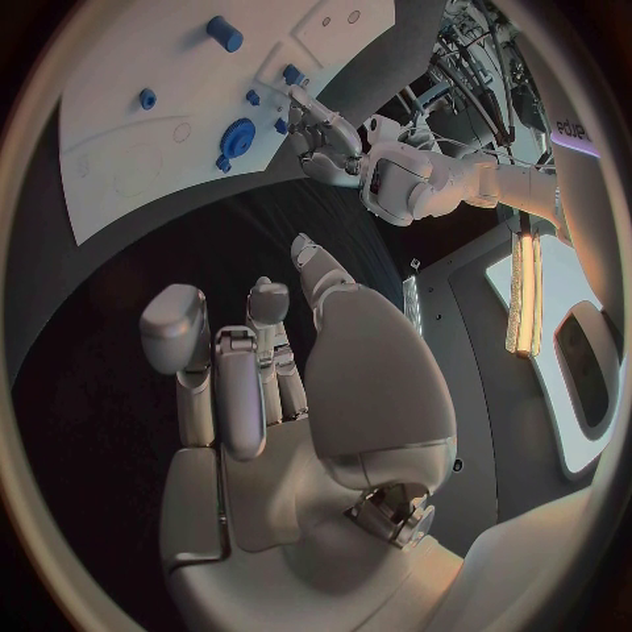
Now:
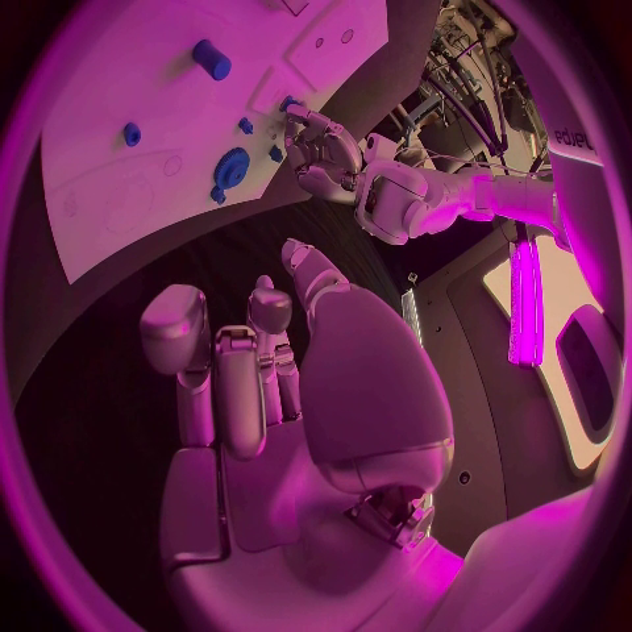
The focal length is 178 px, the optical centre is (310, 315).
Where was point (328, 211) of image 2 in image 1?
[332, 192]
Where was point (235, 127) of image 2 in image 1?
[242, 98]
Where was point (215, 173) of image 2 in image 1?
[221, 141]
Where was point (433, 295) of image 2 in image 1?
[435, 283]
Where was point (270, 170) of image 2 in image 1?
[275, 142]
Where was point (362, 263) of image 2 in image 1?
[365, 246]
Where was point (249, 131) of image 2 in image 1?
[256, 102]
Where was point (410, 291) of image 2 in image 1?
[412, 277]
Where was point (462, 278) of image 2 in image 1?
[465, 268]
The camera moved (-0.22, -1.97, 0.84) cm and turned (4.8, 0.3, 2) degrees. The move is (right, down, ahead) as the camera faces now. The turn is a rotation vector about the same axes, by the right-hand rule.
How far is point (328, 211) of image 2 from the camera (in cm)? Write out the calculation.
Same point in image 1: (332, 192)
Lens distortion: too large to triangulate
Depth by eye ≈ 173.0 cm
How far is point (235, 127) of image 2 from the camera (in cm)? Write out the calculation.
Same point in image 1: (242, 98)
Lens distortion: too large to triangulate
Depth by eye ≈ 16.5 cm
